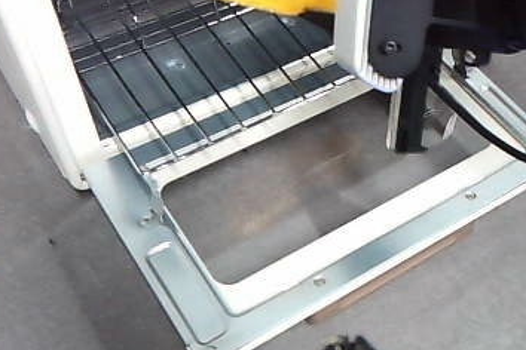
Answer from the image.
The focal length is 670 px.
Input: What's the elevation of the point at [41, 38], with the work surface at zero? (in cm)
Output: 15.0
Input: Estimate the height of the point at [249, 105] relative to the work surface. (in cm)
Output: 3.8
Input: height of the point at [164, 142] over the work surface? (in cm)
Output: 4.3
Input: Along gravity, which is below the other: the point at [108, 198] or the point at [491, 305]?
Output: point at [491, 305]
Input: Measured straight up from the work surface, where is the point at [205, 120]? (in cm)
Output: 4.0
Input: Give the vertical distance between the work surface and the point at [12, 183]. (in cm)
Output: 0.0
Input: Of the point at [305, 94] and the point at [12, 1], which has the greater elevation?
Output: point at [12, 1]
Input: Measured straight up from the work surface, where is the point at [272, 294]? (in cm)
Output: 4.1
